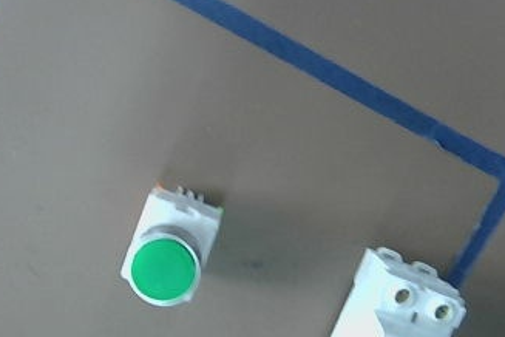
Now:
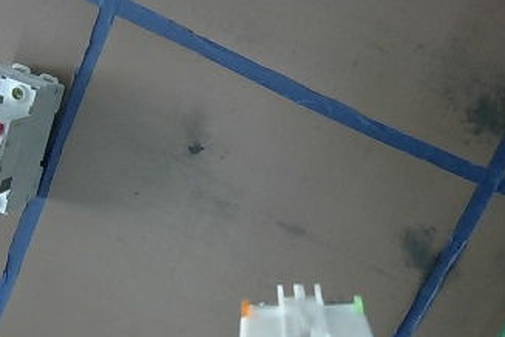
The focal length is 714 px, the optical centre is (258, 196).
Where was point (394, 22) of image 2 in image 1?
out of view
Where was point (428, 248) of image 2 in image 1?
out of view
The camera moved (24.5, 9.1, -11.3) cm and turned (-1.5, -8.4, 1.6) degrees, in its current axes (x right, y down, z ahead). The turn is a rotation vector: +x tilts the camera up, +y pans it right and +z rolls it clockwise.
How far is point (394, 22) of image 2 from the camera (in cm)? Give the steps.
Same point in image 1: out of view, so can't triangulate
Depth ≈ 39.7 cm
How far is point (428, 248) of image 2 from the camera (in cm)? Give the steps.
Same point in image 1: out of view, so can't triangulate
Depth ≈ 42.5 cm
